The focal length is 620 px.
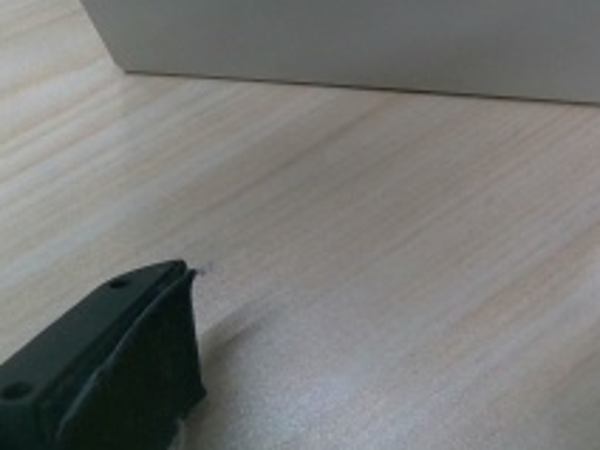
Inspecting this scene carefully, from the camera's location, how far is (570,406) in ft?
0.311

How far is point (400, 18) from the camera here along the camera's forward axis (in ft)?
0.386

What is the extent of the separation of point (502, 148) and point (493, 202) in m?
0.013

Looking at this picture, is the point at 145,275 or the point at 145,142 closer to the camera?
the point at 145,275

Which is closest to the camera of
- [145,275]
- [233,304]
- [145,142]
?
[145,275]

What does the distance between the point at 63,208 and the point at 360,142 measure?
6.0 centimetres

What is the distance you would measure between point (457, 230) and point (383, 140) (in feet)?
0.085

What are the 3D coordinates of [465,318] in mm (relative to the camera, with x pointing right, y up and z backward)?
(29, -17, -105)

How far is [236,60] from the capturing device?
136 mm

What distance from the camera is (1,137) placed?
0.140 m

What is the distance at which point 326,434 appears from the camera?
0.099m

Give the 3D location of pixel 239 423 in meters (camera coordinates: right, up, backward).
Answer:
(-0.010, -0.033, -0.102)

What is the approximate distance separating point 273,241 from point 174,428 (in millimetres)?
41

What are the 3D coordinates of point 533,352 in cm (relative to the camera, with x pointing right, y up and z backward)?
(4.0, -2.2, -10.0)

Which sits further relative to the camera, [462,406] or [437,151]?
[437,151]

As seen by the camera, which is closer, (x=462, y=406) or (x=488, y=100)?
(x=462, y=406)

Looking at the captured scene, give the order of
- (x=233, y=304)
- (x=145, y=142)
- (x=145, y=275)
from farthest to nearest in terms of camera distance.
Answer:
1. (x=145, y=142)
2. (x=233, y=304)
3. (x=145, y=275)

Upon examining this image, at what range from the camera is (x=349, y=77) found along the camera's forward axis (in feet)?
0.436

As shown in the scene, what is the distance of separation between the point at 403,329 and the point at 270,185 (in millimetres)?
40

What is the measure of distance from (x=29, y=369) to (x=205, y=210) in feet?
0.201

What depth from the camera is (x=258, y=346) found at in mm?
108

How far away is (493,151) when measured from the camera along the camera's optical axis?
0.400 feet

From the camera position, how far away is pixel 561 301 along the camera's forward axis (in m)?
0.104
